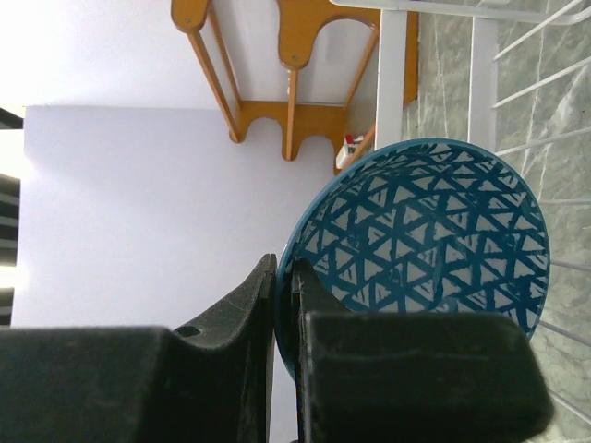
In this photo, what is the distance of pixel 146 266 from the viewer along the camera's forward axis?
0.944 metres

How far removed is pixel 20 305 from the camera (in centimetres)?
92.9

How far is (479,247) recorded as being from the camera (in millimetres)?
170

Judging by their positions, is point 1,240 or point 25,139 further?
point 1,240

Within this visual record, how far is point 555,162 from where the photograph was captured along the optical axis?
0.693ft

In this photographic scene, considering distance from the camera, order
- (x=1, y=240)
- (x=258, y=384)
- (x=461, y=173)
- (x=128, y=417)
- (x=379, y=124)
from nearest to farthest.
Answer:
(x=128, y=417) → (x=258, y=384) → (x=461, y=173) → (x=379, y=124) → (x=1, y=240)

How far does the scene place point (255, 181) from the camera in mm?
966

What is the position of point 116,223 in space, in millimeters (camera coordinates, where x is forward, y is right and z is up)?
(950, -489, -13)

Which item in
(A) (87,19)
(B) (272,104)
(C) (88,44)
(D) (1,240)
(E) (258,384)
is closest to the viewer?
(E) (258,384)

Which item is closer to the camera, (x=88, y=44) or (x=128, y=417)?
(x=128, y=417)

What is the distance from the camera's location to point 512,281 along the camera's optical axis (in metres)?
0.165

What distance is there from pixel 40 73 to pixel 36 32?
177 millimetres

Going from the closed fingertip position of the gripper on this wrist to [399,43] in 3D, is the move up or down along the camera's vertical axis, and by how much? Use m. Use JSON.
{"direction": "up", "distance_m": 0.112}

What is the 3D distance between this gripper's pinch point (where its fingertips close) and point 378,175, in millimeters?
52

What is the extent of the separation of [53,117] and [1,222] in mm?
1561

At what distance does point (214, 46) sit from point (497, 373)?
2.192 feet

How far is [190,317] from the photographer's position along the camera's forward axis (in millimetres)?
937

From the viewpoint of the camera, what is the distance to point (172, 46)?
0.693m

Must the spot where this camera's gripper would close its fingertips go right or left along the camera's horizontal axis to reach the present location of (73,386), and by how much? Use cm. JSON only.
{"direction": "left", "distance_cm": 1.6}

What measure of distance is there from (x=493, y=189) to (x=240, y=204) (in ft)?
2.759

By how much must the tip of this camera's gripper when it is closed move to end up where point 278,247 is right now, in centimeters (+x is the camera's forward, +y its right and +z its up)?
(80.6, -6.0, -5.9)

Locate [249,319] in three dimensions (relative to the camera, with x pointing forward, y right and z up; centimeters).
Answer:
(7.9, -1.1, -2.2)

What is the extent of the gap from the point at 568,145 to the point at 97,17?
70.6cm

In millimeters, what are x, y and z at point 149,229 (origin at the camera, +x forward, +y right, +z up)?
(951, -403, -28)

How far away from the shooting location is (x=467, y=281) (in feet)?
0.569
